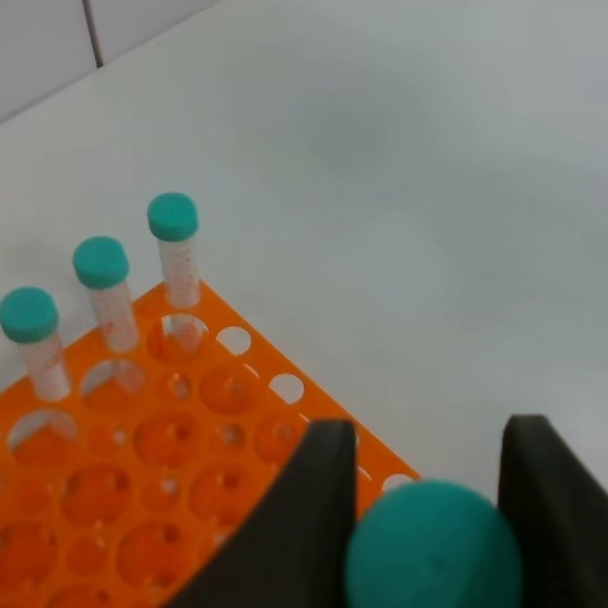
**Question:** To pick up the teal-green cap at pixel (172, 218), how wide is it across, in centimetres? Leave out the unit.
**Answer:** 2.0

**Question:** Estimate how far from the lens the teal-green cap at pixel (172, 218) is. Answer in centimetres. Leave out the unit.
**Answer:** 36.1

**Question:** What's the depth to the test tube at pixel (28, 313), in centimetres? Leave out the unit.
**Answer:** 33.3

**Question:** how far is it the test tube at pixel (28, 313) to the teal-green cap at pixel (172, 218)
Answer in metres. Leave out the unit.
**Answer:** 0.066

